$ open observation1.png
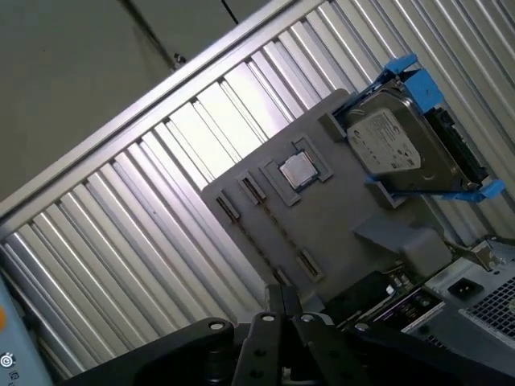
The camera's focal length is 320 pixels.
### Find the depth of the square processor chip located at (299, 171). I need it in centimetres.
35.6

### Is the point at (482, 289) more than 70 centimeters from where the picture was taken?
no

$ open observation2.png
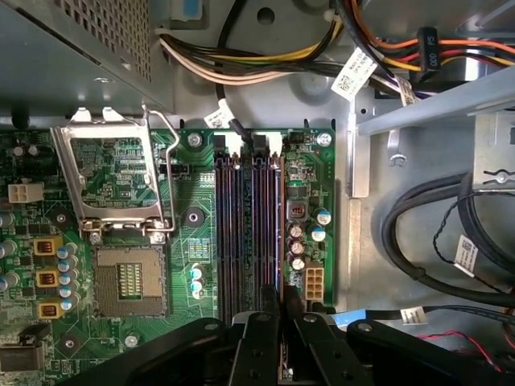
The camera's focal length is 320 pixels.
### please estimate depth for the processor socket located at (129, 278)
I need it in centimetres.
18.2

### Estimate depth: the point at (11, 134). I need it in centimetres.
17.2

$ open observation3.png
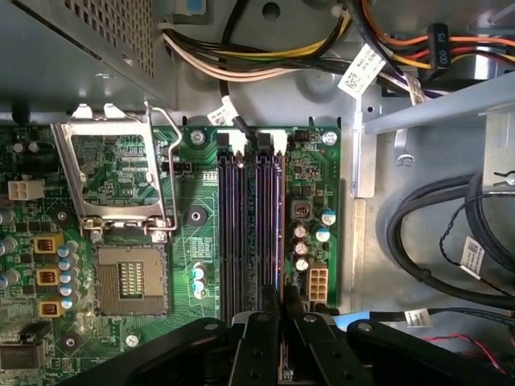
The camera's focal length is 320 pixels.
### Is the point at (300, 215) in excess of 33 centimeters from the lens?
no

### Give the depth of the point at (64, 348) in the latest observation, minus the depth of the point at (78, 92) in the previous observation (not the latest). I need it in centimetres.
5.8

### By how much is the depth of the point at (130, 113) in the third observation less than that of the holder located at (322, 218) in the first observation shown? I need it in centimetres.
22.3

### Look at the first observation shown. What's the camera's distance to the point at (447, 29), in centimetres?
37.3

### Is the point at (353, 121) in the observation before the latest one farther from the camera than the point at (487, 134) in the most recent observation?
yes

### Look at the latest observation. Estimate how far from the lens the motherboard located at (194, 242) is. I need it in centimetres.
17.9

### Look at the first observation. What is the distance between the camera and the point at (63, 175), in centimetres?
37.0

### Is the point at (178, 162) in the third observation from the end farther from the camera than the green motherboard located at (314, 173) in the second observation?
yes

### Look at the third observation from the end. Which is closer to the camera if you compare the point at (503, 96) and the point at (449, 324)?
point at (449, 324)

